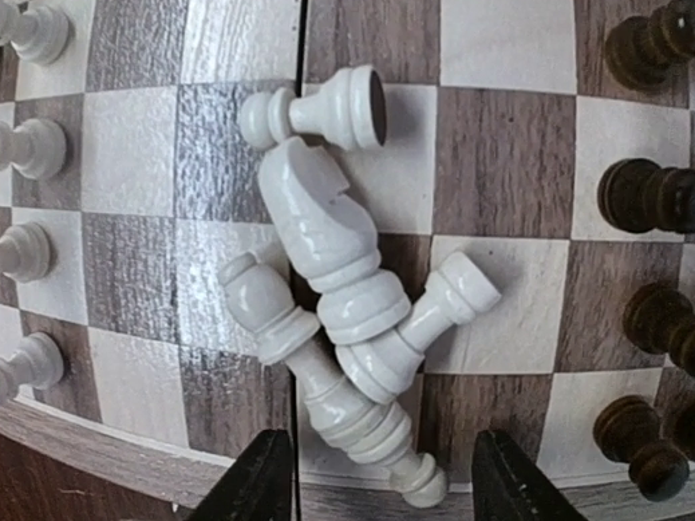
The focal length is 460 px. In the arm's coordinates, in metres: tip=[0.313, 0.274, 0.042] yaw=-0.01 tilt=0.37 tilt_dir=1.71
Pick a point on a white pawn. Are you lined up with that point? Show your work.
White pawn: pixel (375, 433)
Going straight down, the gripper lands at: (382, 455)
Gap right in the picture ≈ 0.000 m
Gap up in the picture ≈ 0.012 m
Picture right, in the arm's axes = (cos(yaw), sin(yaw)) = (cos(-0.01), sin(-0.01)) = (1.000, -0.010)
Picture up, in the arm's axes = (-sin(yaw), cos(yaw)) = (0.010, 1.000)
Move = gap right × picture right + gap up × picture up = 0.000 × (1.000, -0.010) + 0.012 × (0.010, 1.000) = (0.000, 0.012) m
Target = tip + move = (0.313, 0.274) + (0.000, 0.012) = (0.313, 0.286) m
Distance to move = √(0.000² + 0.012²) = 0.012 m
Lined up (within 0.02 m)? 0.012 < 0.02, so yes
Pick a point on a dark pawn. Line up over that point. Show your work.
Dark pawn: pixel (628, 423)
Going straight down, the gripper lands at: (382, 455)
Gap right in the picture ≈ 0.056 m
Gap up in the picture ≈ 0.007 m
Picture right, in the arm's axes = (cos(yaw), sin(yaw)) = (cos(-0.01), sin(-0.01)) = (1.000, -0.010)
Picture up, in the arm's axes = (-sin(yaw), cos(yaw)) = (0.010, 1.000)
Move = gap right × picture right + gap up × picture up = 0.056 × (1.000, -0.010) + 0.007 × (0.010, 1.000) = (0.056, 0.006) m
Target = tip + move = (0.313, 0.274) + (0.056, 0.006) = (0.369, 0.280) m
Distance to move = √(0.056² + 0.006²) = 0.056 m
Lined up before moving (within 0.02 m)? 0.056 ≥ 0.02, so no
